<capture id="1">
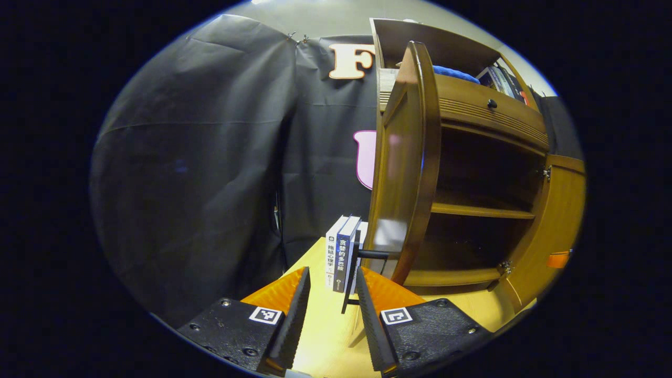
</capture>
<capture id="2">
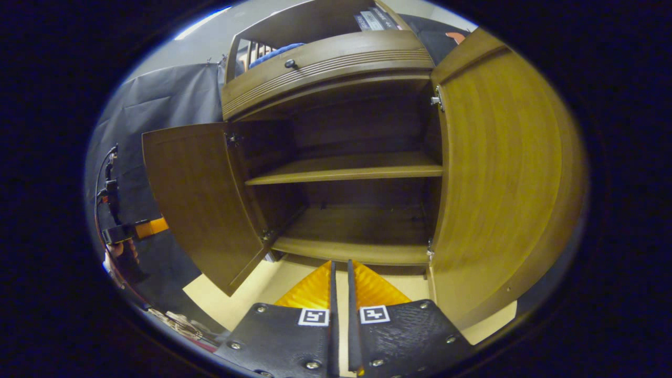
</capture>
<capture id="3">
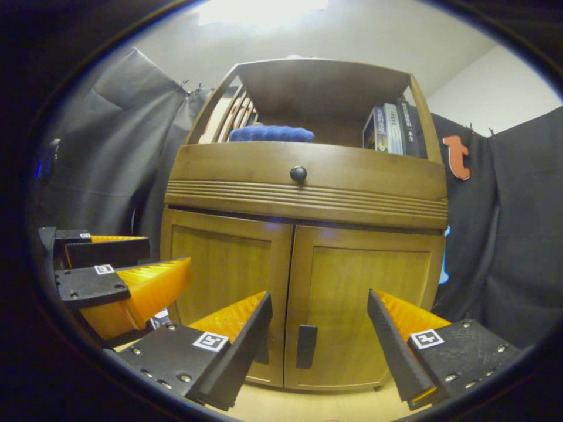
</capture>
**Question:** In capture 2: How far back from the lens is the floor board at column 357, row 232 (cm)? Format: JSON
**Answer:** {"value_cm": 51.4}

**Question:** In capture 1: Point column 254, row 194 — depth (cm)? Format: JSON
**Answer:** {"value_cm": 50.2}

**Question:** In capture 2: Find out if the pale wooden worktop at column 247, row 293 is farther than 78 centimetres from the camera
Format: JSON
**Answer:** {"value": false}

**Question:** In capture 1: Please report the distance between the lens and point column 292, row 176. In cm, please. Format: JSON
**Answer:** {"value_cm": 69.8}

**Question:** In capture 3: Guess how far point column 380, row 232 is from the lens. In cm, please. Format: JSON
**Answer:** {"value_cm": 23.1}

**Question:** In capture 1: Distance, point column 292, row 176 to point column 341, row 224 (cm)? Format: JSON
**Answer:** {"value_cm": 34.2}

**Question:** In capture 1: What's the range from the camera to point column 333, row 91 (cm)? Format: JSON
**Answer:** {"value_cm": 67.4}

